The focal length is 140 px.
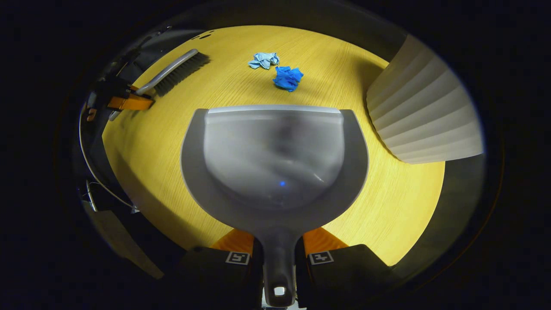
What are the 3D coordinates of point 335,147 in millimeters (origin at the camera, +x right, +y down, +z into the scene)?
(73, -15, 159)

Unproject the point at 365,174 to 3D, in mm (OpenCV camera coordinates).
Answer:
(87, 17, 114)

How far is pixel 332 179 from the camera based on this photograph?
0.15 metres

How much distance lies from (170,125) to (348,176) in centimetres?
30.8

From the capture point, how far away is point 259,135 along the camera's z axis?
16.3 cm

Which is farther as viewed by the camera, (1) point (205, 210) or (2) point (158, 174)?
(2) point (158, 174)

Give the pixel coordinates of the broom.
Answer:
(172, 73)

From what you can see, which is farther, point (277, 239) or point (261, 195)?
point (261, 195)

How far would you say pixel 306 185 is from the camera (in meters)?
0.15

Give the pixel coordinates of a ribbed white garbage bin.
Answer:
(424, 118)

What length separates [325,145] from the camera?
16.0cm

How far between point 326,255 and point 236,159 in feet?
0.47

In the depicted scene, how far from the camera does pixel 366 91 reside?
0.688 ft

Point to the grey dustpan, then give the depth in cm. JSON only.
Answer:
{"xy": [273, 159], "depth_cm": 16.1}

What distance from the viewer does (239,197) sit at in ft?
0.48

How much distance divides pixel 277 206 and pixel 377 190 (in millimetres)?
166

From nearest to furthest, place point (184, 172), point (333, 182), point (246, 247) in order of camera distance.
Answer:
1. point (246, 247)
2. point (184, 172)
3. point (333, 182)

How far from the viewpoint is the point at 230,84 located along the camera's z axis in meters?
0.22

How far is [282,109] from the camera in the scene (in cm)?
15.7
